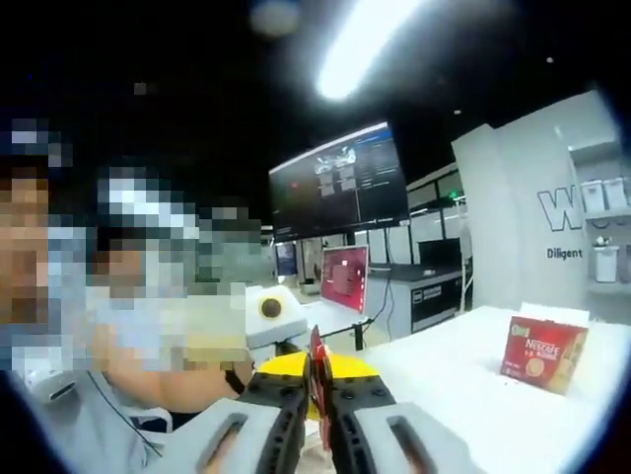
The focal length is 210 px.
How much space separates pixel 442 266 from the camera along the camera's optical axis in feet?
8.806

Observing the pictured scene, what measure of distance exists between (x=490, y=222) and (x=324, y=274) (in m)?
2.309

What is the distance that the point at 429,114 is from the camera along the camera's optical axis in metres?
1.760

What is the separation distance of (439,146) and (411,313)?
7.979 feet

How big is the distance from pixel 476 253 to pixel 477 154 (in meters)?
1.286

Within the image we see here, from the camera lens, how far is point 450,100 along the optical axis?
1.429 meters

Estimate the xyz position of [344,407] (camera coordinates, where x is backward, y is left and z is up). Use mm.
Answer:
(-57, -9, -52)

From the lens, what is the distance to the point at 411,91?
57.41 inches

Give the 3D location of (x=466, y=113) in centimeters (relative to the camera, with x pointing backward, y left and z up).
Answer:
(-153.9, -175.6, 167.1)

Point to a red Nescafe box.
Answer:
(542,356)

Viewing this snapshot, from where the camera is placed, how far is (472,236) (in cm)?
213.7

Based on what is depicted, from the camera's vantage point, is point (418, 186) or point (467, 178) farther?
point (418, 186)

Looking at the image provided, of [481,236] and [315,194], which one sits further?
[481,236]

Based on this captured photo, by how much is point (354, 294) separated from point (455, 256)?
2823 millimetres

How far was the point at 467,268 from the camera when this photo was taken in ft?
6.885

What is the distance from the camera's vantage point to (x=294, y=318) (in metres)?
0.236

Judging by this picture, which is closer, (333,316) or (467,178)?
(333,316)

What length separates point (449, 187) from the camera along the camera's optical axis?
121.42 inches
